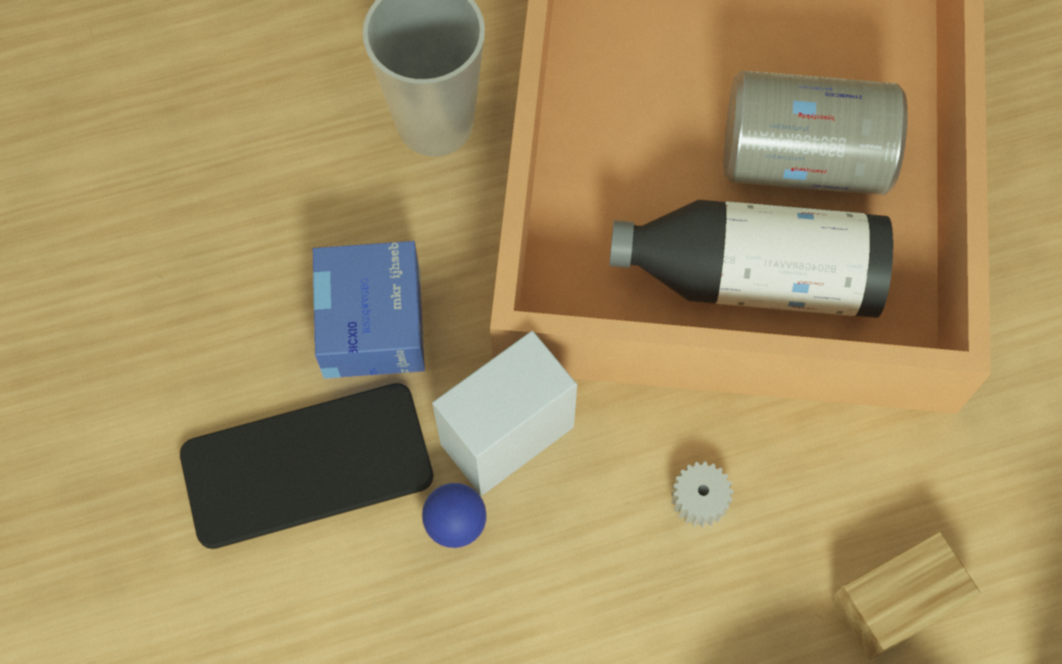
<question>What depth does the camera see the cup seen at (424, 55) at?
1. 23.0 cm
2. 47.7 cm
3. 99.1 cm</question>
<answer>3</answer>
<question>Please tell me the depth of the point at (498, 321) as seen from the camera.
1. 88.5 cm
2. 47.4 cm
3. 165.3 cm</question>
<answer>1</answer>
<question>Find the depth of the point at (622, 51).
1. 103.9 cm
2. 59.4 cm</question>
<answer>1</answer>
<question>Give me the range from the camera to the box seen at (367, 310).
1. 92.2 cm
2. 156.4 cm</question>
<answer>1</answer>
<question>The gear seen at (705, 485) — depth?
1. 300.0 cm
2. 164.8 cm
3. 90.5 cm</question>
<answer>3</answer>
